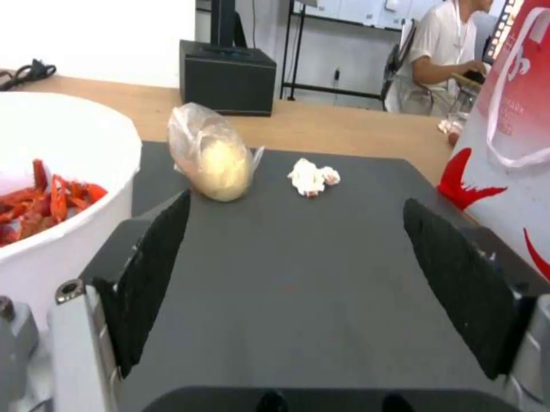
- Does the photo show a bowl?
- Yes.
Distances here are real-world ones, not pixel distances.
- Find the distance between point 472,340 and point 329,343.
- 18.5 cm.
